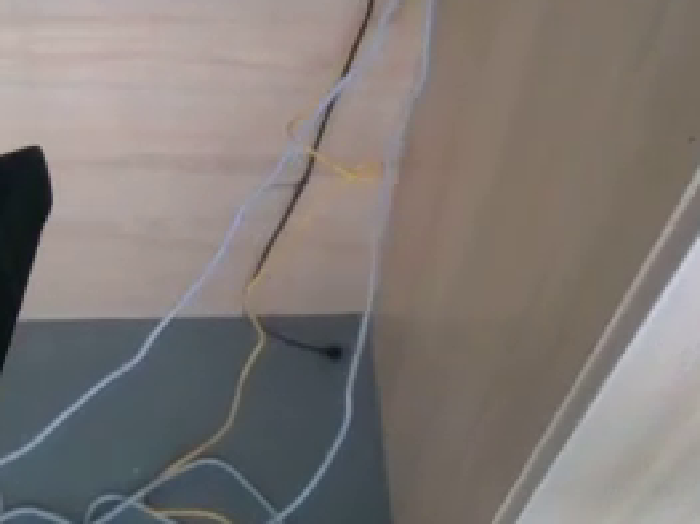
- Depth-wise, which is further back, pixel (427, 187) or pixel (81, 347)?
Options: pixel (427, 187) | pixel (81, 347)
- pixel (81, 347)
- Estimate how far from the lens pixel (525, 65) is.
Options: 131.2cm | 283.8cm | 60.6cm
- 60.6cm
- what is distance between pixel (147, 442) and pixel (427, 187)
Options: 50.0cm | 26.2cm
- 50.0cm
